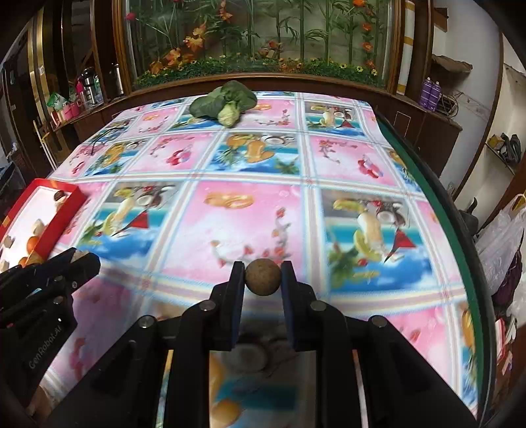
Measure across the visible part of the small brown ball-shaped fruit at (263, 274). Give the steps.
Actual size ≈ 2.1 cm
Endpoints: (263, 258), (263, 296)
Size in pixels = 296 - 258 = 38 px
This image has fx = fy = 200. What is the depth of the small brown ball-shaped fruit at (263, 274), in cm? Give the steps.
Depth = focal length · actual size / size in pixels = 200 · 2.1 / 38 = 11.1 cm
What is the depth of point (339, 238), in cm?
18.4
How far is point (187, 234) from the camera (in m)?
0.19
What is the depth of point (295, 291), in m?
0.08
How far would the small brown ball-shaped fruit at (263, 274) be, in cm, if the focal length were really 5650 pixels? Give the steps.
Depth = focal length · actual size / size in pixels = 5650 · 2.1 / 38 = 312.2 cm
